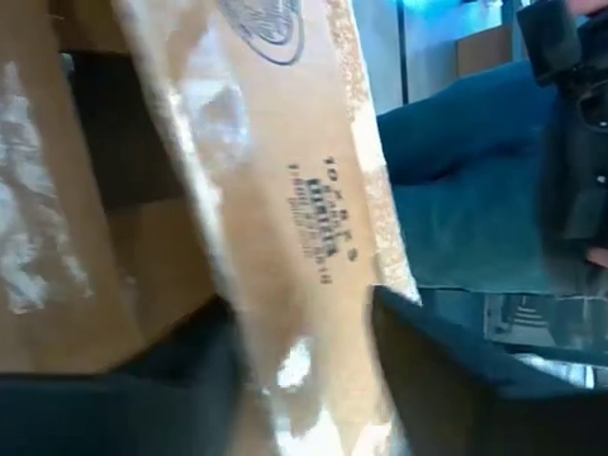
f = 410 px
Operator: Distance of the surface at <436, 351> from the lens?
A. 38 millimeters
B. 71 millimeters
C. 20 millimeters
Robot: B. 71 millimeters
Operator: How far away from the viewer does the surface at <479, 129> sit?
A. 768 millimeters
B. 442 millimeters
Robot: A. 768 millimeters
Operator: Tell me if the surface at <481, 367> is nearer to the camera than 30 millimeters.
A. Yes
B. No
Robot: B. No
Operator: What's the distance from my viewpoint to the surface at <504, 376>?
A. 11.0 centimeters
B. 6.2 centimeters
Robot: B. 6.2 centimeters
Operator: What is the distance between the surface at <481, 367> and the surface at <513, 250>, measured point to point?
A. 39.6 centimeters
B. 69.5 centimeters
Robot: B. 69.5 centimeters
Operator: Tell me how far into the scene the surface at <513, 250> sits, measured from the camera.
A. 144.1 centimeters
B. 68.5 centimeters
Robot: B. 68.5 centimeters
